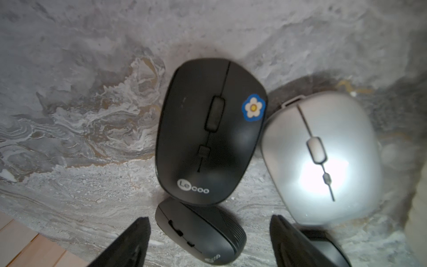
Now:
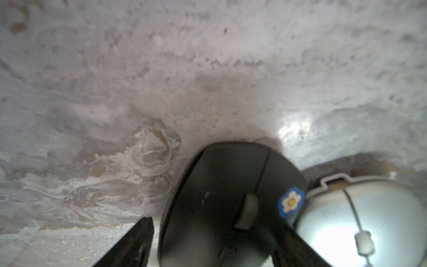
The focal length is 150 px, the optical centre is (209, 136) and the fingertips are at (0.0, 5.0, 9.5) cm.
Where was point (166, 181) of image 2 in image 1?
[158, 111]
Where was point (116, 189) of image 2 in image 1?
[120, 121]
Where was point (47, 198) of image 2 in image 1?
[72, 133]
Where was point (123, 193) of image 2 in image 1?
[126, 125]
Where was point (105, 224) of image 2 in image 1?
[114, 161]
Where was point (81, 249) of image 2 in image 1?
[98, 190]
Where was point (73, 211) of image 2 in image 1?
[91, 146]
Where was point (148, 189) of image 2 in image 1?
[145, 120]
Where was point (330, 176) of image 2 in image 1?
[291, 99]
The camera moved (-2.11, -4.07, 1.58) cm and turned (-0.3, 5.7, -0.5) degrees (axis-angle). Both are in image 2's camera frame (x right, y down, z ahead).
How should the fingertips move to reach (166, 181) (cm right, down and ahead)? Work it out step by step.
Same point in image 1: (158, 111)
Lens distortion: small
Without the rotation = (158, 111) rotated by (0.3, -5.7, 0.5) degrees = (141, 109)
Parallax in y = 109 − 181 = -72 px
Pixels from centre = 109 − 136 = -27 px
Depth = (focal length × move down − pixels from centre × move ahead) / parallax = (150 × (-4.07) − (-27) × 1.58) / (-72) = (-610.5 − (-42.66)) / (-72) = -567.84 / (-72) = 7.9 cm
Right of the camera ≈ -2.2 cm
Down from the camera ≈ 2.2 cm
Offset = (right, down, depth) − fingertips = (-2.2, 2.2, 7.9) − (0.0, 5.0, 9.5) = (-2.2, -2.8, -1.6) cm
Between the fingers? no
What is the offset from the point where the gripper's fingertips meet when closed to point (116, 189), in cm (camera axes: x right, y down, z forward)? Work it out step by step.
Same point in image 1: (120, 121)
Lens distortion: small
Without the rotation = (120, 121) rotated by (0.3, -5.7, 0.5) degrees = (99, 118)
Parallax in y = 118 − 189 = -71 px
Pixels from centre = 118 − 136 = -18 px
Depth = (focal length × move down − pixels from centre × move ahead) / parallax = (150 × (-4.07) − (-18) × 1.58) / (-71) = (-610.5 − (-28.44)) / (-71) = -582.06 / (-71) = 8.2 cm
Right of the camera ≈ -5.1 cm
Down from the camera ≈ 2.7 cm
Offset = (right, down, depth) − fingertips = (-5.1, 2.7, 8.2) − (0.0, 5.0, 9.5) = (-5.1, -2.3, -1.3) cm
Between the fingers? no
